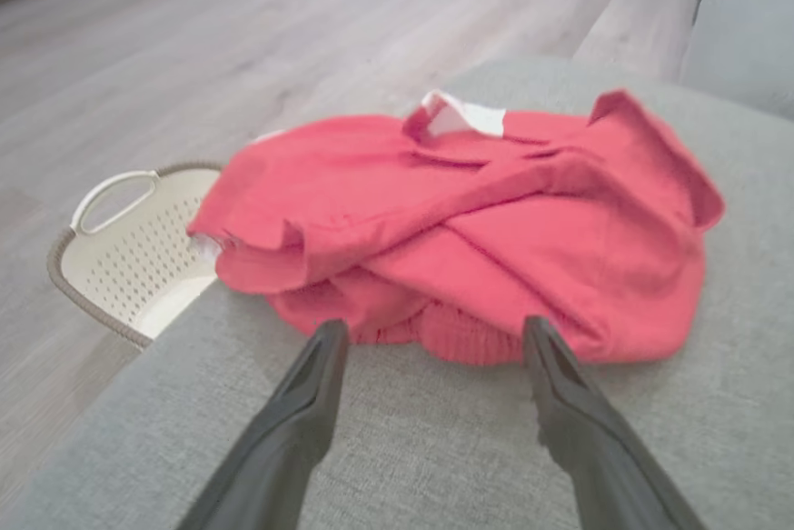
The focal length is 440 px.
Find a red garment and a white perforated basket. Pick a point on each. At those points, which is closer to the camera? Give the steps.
Red garment: pixel (418, 234), depth ≈ 14.6 cm
White perforated basket: pixel (127, 267), depth ≈ 56.6 cm
Depths: 14.6 < 56.6
Closer to the camera: red garment
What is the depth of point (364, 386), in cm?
15.9
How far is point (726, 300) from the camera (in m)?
0.182
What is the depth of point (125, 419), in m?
0.161
